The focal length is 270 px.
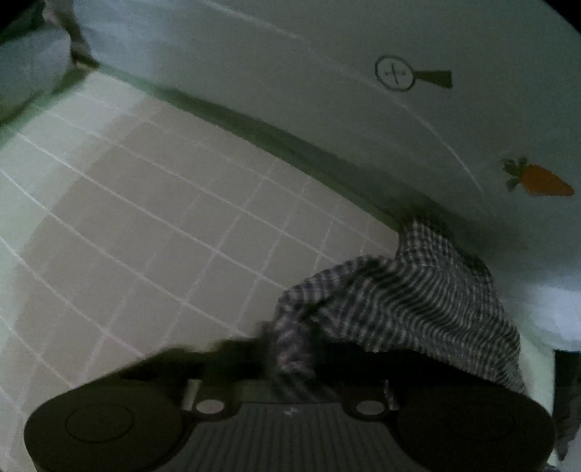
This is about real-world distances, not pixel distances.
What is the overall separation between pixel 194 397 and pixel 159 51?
0.28 metres

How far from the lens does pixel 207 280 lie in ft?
0.59

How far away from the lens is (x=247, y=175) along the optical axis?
23.7 cm

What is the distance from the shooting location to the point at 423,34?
117 millimetres

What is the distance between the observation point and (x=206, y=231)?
197 millimetres

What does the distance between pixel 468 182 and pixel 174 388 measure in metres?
0.27

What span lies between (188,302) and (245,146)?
0.534 feet

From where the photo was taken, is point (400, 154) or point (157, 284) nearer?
point (157, 284)

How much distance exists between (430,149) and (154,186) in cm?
23.4

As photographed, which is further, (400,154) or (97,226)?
(400,154)

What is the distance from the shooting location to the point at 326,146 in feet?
0.80

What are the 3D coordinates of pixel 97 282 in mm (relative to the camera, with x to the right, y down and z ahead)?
(-134, 21, 148)

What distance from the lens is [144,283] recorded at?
162mm

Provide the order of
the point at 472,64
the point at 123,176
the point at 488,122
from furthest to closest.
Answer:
the point at 123,176 → the point at 488,122 → the point at 472,64

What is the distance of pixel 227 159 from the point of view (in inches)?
9.32

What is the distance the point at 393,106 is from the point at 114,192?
23.1 centimetres

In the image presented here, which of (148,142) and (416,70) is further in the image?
(148,142)

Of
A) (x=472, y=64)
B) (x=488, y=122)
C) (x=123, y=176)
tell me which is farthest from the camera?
(x=123, y=176)

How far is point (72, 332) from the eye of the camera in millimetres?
126

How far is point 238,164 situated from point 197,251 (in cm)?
9.6

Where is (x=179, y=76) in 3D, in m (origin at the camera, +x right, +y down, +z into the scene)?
(-0.115, -0.175, 0.212)

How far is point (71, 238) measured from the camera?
0.15 meters

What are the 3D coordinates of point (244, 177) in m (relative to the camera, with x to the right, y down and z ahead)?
(-0.045, -0.066, 0.234)
